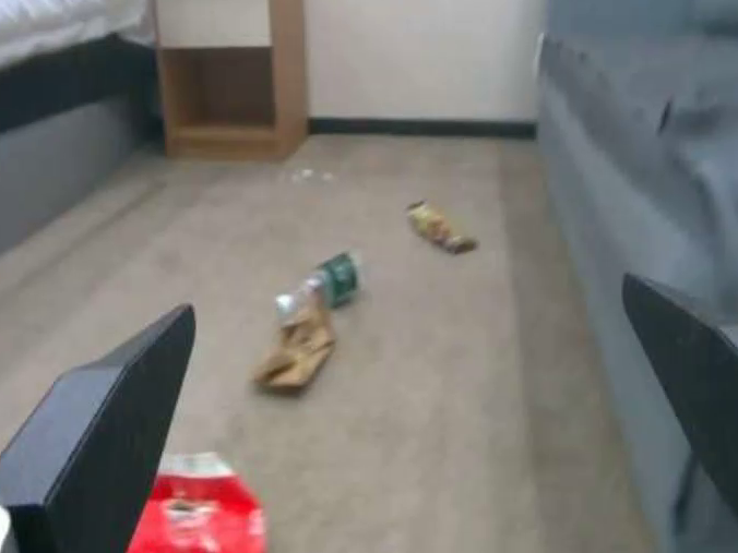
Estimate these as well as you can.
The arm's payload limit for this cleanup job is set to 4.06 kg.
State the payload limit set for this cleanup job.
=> 4.06 kg
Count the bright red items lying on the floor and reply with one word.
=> One
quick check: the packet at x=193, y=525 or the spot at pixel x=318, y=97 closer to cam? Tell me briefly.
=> Going with the packet at x=193, y=525.
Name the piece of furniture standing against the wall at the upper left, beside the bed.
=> It is a wooden nightstand with a pale drawer front and an open shelf.
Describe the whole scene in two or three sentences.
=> A room with a beige carpeted floor has some litter scattered on it, including a clear bottle with a green label, a crumpled brown item, a yellowish wrapper and a red packet. A wooden nightstand stands against the far wall, with a bed on the left and a grey piece of furniture on the right. Dark gripper fingers show at both sides of the view.
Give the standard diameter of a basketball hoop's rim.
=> 18 inches (about 46 cm)
